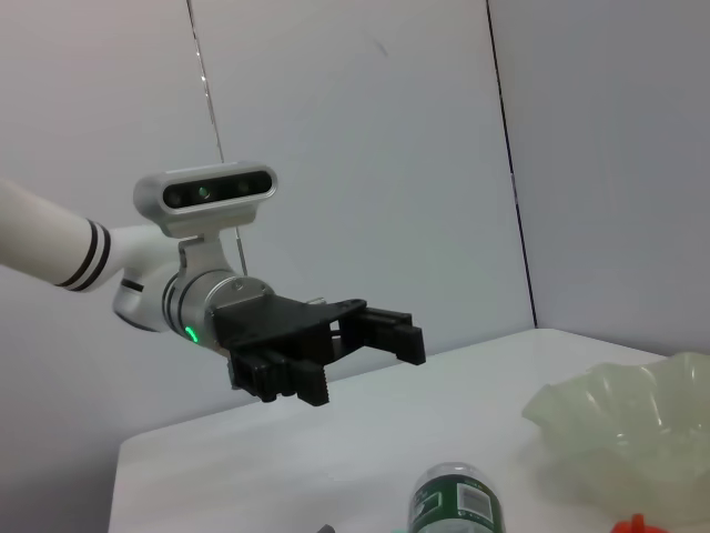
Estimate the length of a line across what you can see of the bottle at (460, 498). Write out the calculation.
Actual size: about 5.1 cm
Edge pixels: (412, 498), (497, 498)
Size in the image = 497 - 412 = 85 px
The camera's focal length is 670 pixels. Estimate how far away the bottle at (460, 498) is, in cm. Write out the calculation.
Depth = focal length * actual size / size in the image = 670 * 5.1 / 85 = 40.2 cm
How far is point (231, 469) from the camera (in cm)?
65.0
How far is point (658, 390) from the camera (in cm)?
55.3
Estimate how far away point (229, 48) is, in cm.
82.4
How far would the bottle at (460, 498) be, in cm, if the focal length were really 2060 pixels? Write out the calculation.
Depth = focal length * actual size / size in the image = 2060 * 5.1 / 85 = 123.6 cm
